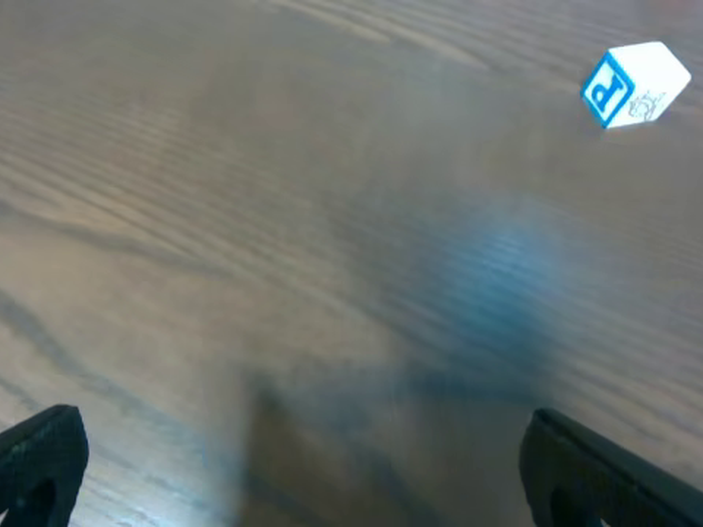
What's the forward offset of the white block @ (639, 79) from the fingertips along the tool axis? About 17.6 centimetres
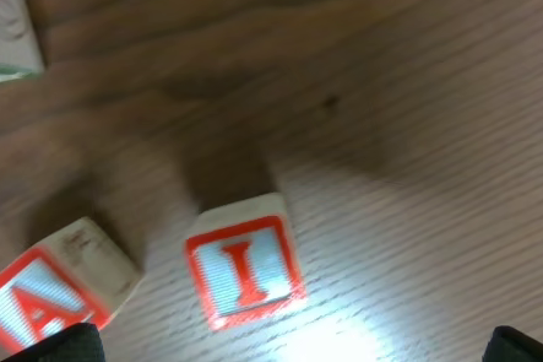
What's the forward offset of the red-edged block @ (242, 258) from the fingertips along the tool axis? About 2.2 centimetres
